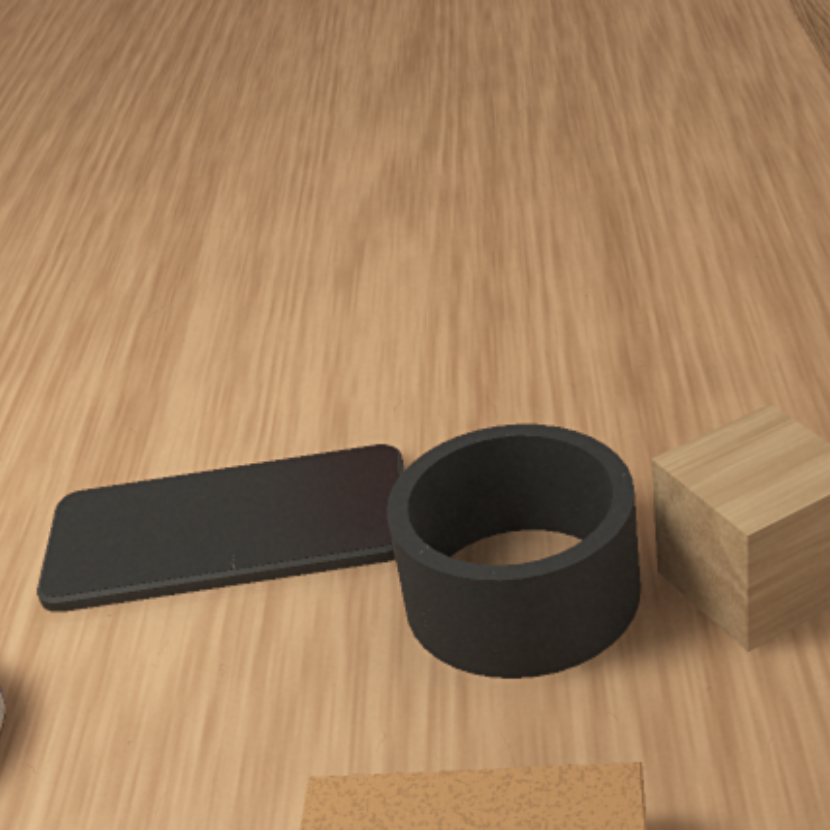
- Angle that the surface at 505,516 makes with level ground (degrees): 90
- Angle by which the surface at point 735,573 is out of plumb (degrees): 0
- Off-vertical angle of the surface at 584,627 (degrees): 0
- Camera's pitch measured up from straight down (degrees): 56
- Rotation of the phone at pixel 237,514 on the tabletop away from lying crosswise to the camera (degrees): 4
